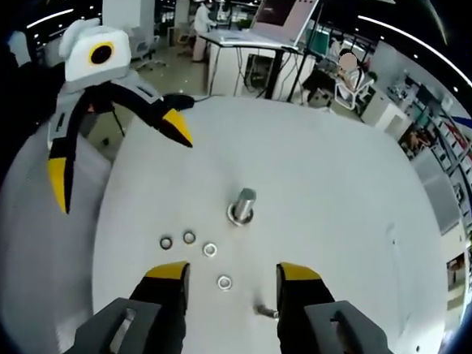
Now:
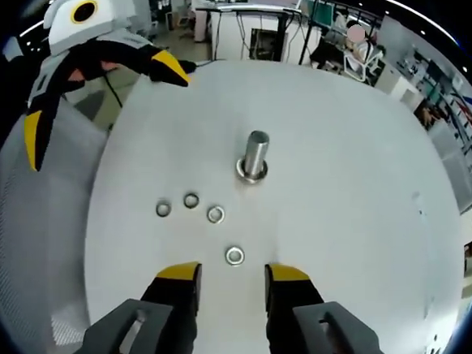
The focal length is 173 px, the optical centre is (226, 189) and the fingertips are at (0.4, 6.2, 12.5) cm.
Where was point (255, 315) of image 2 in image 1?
[244, 328]
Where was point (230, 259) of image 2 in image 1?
[220, 285]
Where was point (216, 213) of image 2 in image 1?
[210, 249]
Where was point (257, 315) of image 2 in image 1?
[245, 328]
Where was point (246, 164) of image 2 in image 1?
[236, 210]
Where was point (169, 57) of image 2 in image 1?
[177, 115]
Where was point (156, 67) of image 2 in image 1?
[165, 126]
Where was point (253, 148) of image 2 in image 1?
[243, 203]
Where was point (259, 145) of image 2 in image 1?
[248, 201]
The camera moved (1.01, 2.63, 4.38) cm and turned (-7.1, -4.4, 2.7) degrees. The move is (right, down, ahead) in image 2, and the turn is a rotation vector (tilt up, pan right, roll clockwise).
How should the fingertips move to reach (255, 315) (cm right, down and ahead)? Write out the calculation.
Match in image 1: (244, 328)
Lens distortion: too large to triangulate
Depth ≈ 13.6 cm
Right of the camera ≈ 2.9 cm
Down from the camera ≈ 12.5 cm
Offset = (right, down, depth) − fingertips = (2.9, 12.5, 13.6) − (0.4, 6.2, 12.5) = (2.5, 6.3, 1.1) cm
Is that point where the fingertips would close? no
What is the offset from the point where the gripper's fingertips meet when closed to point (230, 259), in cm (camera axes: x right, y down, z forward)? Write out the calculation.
Match in image 1: (220, 285)
Lens distortion: too large to triangulate
Depth ≈ 16.2 cm
Right of the camera ≈ 0.4 cm
Down from the camera ≈ 7.0 cm
Offset = (right, down, depth) − fingertips = (0.4, 7.0, 16.2) − (0.4, 6.2, 12.5) = (0.0, 0.8, 3.7) cm
Is that point where the fingertips would close? no
